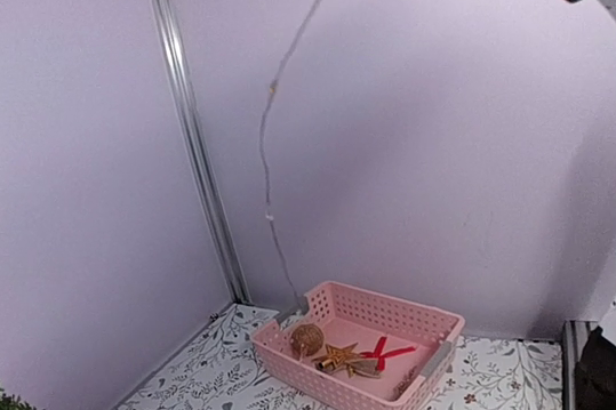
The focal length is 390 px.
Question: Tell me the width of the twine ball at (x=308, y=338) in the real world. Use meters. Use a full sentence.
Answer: Width-wise, the twine ball at (x=308, y=338) comes in at 0.059 m.

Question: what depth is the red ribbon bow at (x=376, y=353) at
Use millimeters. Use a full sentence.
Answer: The depth of the red ribbon bow at (x=376, y=353) is 645 mm.

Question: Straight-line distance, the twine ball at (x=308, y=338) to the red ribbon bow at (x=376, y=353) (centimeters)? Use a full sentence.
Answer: From the twine ball at (x=308, y=338) to the red ribbon bow at (x=376, y=353) it is 12.3 cm.

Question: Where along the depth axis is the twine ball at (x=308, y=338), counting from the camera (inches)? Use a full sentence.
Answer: Along the camera's viewing axis, the twine ball at (x=308, y=338) is 26.5 in out.

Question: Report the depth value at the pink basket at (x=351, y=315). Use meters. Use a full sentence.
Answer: Measured from the camera, the pink basket at (x=351, y=315) is 0.740 m away.

